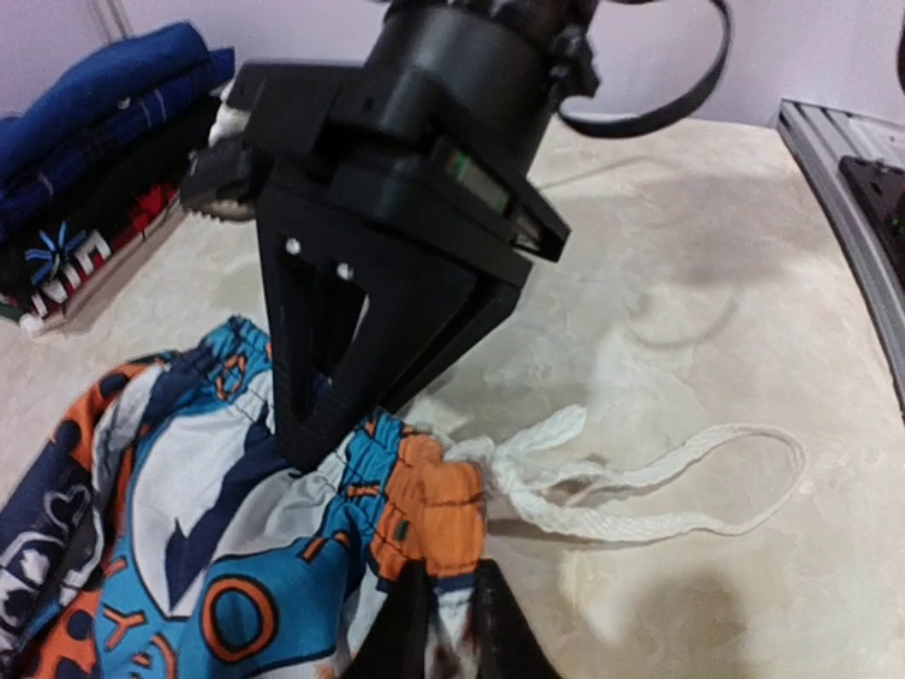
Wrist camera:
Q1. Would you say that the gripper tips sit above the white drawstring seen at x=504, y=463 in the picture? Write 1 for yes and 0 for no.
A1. 0

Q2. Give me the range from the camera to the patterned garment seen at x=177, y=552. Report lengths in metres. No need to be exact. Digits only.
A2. 0.12

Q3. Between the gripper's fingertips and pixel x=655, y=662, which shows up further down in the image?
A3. pixel x=655, y=662

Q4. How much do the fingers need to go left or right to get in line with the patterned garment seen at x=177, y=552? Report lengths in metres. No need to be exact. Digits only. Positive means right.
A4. -0.08

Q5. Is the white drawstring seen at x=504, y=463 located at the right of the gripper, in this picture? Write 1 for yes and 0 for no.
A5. 1

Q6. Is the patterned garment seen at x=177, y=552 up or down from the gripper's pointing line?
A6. down

